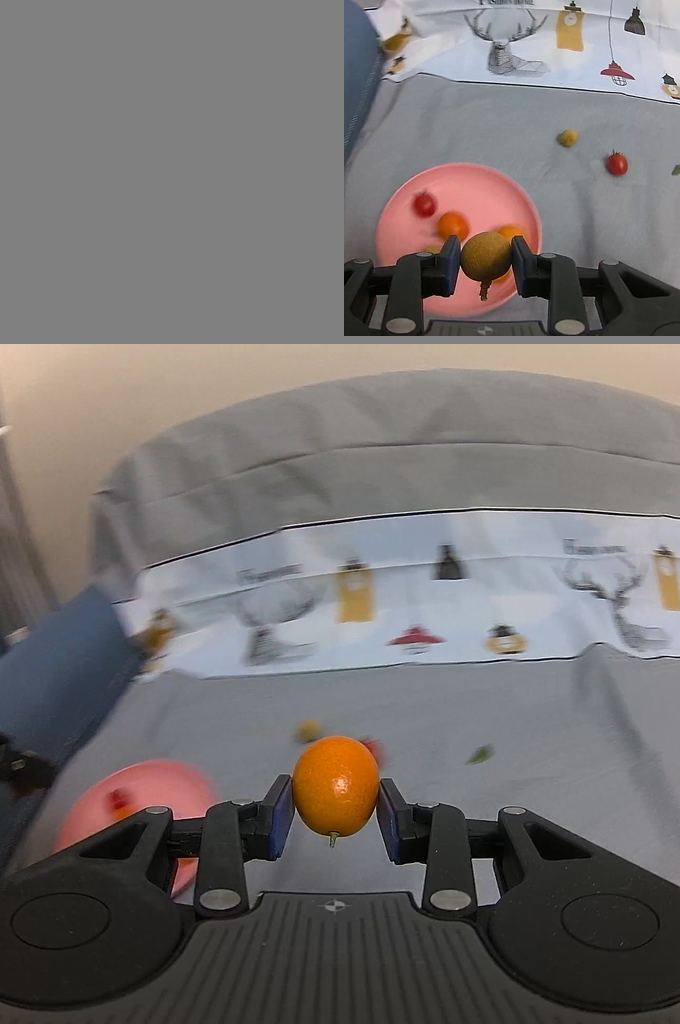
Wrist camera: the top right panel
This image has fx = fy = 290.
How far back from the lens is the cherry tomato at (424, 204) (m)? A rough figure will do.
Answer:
0.36m
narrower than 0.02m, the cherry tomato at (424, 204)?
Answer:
no
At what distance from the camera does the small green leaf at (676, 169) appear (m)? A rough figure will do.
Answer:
0.42m
